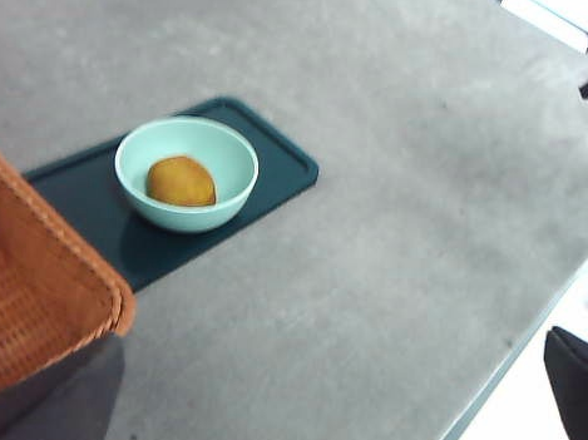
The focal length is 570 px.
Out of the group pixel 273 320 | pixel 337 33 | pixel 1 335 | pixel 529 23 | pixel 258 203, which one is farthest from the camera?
pixel 529 23

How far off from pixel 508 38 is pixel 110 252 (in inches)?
29.23

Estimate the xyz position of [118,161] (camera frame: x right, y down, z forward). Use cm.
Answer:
(-15.0, -5.1, 50.1)

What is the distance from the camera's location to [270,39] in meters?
0.790

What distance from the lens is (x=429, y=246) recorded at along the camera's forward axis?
22.59 inches

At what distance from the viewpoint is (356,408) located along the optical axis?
1.452 ft

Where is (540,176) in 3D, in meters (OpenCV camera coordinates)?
(0.306, -0.054, 0.687)

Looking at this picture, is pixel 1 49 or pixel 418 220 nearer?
pixel 418 220

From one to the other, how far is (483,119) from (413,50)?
0.168m

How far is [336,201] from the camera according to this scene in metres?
0.596

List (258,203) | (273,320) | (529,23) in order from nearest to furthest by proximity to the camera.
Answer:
(273,320), (258,203), (529,23)

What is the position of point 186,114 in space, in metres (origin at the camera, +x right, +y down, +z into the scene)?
(-0.120, -0.118, 0.645)

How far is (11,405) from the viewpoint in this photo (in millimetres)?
94

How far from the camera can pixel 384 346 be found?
1.587 ft

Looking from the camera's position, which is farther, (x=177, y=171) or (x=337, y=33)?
(x=337, y=33)

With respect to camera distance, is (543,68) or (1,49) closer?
(1,49)

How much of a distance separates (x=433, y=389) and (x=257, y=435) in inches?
5.84

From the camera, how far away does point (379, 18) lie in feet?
2.920

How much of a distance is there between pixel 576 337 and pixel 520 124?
2.329 feet

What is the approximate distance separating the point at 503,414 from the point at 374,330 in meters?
0.124

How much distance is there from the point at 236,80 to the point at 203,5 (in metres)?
0.178

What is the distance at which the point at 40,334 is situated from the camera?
434 mm

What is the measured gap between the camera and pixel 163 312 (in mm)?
474
